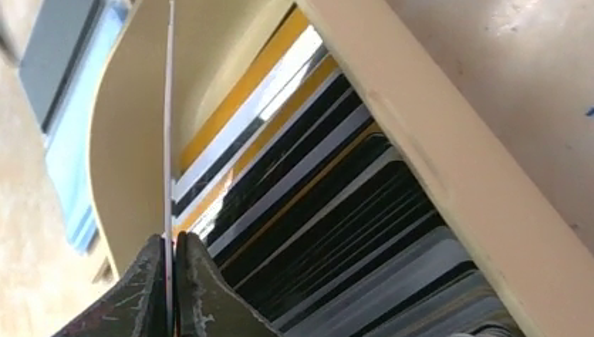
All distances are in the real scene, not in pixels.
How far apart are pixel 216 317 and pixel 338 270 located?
0.042 meters

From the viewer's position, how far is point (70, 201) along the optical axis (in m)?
0.277

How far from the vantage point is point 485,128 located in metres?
0.139

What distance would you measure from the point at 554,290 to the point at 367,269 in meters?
0.032

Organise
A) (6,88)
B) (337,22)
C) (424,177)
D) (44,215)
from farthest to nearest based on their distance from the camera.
(6,88), (44,215), (337,22), (424,177)

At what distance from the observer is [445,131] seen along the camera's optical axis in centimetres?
12.4

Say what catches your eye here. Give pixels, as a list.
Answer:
- white card (168, 157)

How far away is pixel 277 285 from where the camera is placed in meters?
0.140

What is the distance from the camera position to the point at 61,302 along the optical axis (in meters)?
0.305

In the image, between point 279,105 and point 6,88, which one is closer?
point 279,105

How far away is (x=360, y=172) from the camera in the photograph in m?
0.126

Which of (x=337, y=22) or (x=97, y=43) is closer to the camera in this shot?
(x=337, y=22)

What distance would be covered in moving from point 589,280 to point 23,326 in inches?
12.48

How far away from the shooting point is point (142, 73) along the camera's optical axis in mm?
190

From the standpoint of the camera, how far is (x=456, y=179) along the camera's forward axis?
11.2cm

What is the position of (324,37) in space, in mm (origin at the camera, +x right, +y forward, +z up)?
(5, 124, 26)

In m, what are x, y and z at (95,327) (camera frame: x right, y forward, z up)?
(-0.029, 0.084, -0.023)

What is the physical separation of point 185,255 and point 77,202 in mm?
166
